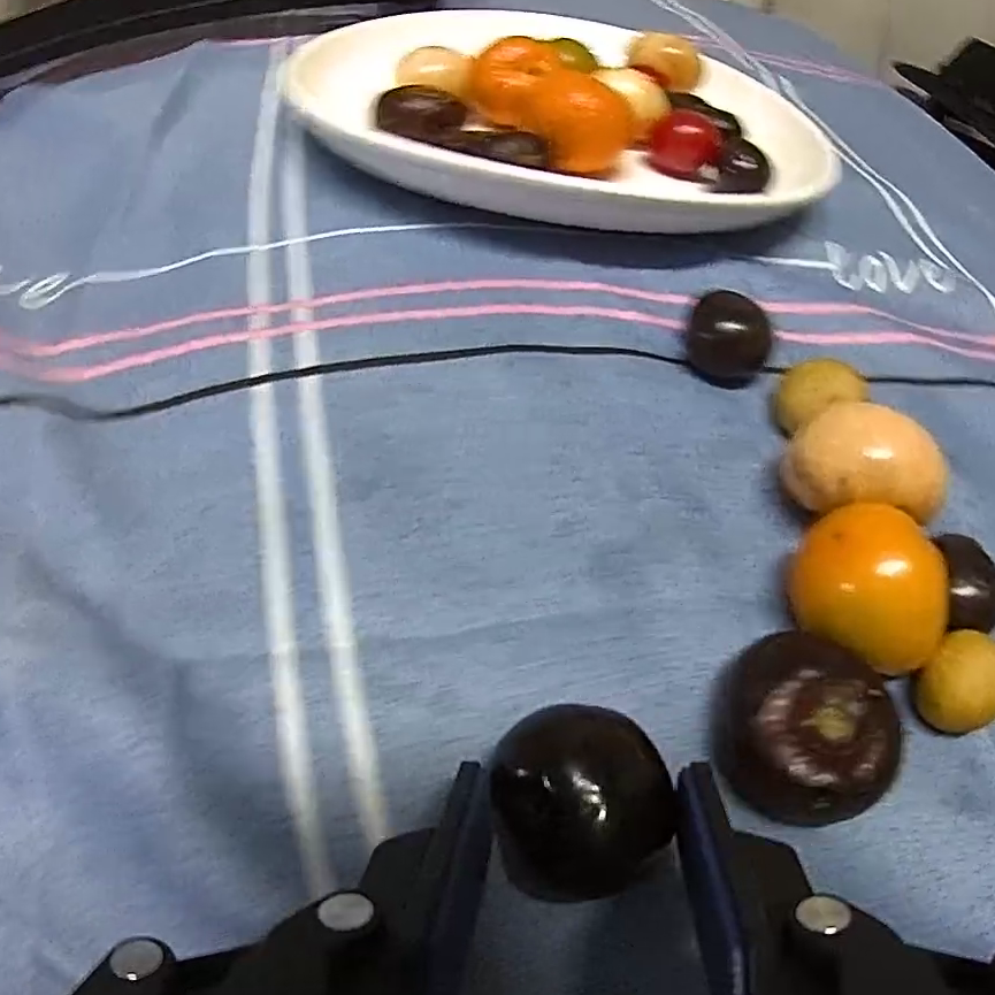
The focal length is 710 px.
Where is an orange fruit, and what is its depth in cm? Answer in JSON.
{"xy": [865, 583], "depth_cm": 14.8}
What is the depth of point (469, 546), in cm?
16.4
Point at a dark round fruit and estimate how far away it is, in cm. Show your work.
Location: (583, 796)
Opposite edges: (570, 704), (596, 897)
Size in pixels = √((596 - 570)² + (897 - 704)²) = 195 px
Actual size ≈ 3.3 cm
Depth = focal length · actual size / size in pixels = 710 · 3.3 / 195 = 12.0 cm
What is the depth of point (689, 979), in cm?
12.0
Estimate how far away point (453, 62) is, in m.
0.247
